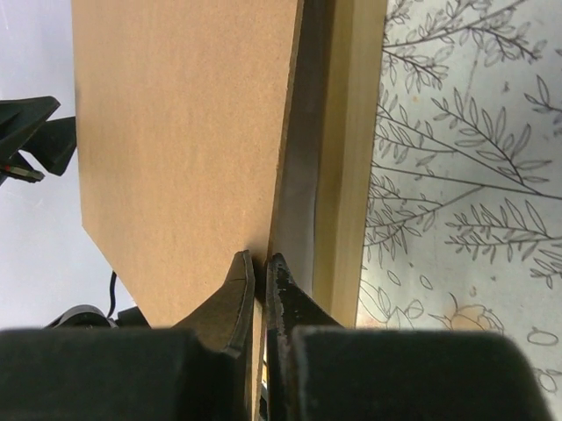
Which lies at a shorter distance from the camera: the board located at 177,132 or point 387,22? Point 387,22.
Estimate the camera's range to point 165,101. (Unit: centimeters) About 21.6 cm.
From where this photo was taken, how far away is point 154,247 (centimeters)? About 24.8 cm.
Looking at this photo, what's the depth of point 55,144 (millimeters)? About 426 mm.
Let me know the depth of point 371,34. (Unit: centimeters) About 14.0 cm.
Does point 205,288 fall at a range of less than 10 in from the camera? Yes.
